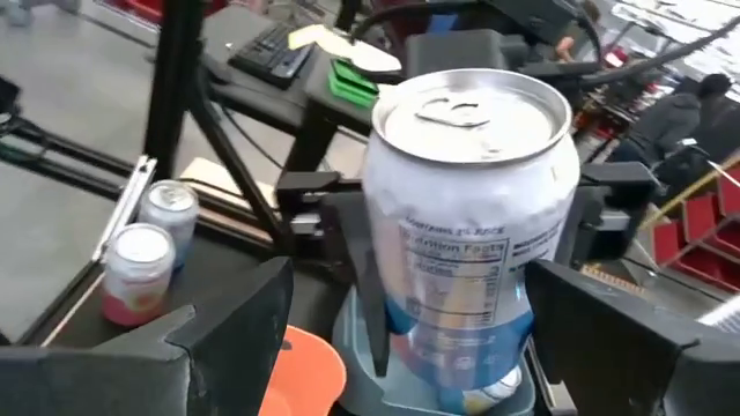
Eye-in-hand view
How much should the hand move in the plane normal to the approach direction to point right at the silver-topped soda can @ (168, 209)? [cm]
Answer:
25.4 centimetres to the left / 10.1 centimetres down
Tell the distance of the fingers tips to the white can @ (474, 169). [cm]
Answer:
Around 3.6 centimetres
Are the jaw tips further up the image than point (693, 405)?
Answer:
Yes
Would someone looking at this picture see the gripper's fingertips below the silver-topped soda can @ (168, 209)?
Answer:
Yes
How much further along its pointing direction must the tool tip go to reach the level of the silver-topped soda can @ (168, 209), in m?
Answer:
Around 0.320 metres
